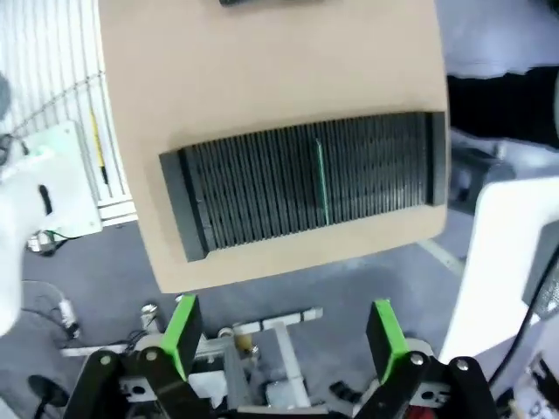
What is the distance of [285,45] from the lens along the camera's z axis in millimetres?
445

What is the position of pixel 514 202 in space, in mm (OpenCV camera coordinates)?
(612, -40, 658)

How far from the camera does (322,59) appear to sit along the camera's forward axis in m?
0.463

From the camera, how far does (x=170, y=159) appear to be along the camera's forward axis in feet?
1.411

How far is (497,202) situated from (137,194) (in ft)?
2.594

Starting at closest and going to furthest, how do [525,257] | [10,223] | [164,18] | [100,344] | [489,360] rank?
[10,223] < [164,18] < [525,257] < [100,344] < [489,360]

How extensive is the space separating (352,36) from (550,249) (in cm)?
85.5

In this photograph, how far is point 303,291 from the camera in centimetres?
173.5

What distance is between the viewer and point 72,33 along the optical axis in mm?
460

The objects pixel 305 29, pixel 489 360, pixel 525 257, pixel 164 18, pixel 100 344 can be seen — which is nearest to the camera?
pixel 164 18

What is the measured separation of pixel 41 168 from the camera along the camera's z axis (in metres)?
0.462

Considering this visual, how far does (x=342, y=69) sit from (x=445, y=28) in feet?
4.788

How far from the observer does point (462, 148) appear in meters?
1.478

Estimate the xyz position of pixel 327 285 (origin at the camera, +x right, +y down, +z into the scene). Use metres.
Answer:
(0.275, 0.394, 1.757)

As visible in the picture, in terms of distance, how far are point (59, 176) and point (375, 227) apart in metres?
0.624

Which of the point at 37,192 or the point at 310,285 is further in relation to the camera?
the point at 310,285

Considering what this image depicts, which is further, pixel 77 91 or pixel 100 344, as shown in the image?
pixel 100 344

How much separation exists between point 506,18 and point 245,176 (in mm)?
2198

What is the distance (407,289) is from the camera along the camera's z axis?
1.904 meters

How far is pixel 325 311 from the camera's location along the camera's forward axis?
1823mm

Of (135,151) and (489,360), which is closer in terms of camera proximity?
(135,151)

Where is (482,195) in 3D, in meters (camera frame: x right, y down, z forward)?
(0.477, -0.052, 0.631)

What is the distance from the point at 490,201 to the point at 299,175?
49.7 centimetres
